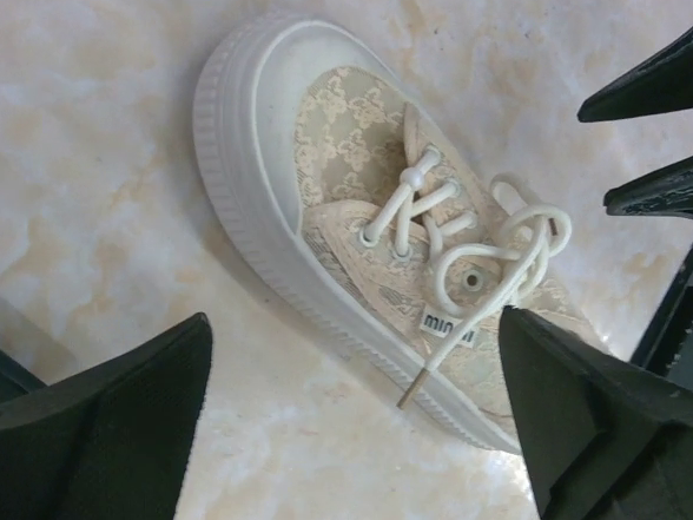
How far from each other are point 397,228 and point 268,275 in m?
0.06

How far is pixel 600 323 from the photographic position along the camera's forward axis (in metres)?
0.34

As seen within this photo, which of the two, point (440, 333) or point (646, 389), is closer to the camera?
point (646, 389)

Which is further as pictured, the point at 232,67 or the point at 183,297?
the point at 183,297

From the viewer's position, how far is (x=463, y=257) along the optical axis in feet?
0.68

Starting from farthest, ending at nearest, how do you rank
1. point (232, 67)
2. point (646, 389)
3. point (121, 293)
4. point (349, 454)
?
point (349, 454) > point (121, 293) > point (232, 67) > point (646, 389)

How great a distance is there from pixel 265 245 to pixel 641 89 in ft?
0.53

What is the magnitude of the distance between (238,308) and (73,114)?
3.94 inches

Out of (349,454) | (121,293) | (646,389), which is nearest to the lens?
(646,389)

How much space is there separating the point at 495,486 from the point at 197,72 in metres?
0.27

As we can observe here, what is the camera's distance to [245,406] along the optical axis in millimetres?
227

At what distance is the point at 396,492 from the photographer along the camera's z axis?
10.41 inches

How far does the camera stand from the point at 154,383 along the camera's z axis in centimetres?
10.2

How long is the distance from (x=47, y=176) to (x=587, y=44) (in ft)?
1.10

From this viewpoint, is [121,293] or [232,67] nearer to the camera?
[232,67]

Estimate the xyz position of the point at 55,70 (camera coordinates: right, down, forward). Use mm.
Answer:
(-110, -72, 194)

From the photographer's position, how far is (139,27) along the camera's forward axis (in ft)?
0.68

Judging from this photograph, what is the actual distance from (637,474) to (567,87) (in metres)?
0.31

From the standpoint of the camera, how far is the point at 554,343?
117 mm

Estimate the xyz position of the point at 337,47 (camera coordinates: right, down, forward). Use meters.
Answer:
(-0.003, -0.080, 0.192)

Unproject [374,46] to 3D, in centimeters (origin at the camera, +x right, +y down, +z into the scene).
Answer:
(1.4, -10.9, 26.0)

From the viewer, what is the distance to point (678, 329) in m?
0.39

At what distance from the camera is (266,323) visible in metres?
0.23
